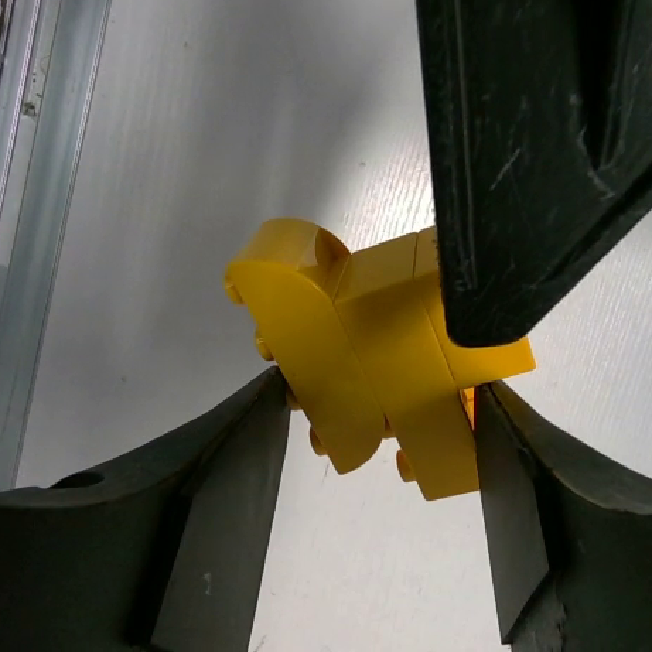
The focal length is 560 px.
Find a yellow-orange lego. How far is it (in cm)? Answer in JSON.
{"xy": [351, 323], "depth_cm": 12.5}
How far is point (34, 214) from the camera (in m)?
0.268
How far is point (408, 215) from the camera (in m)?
0.305
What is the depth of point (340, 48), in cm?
28.5
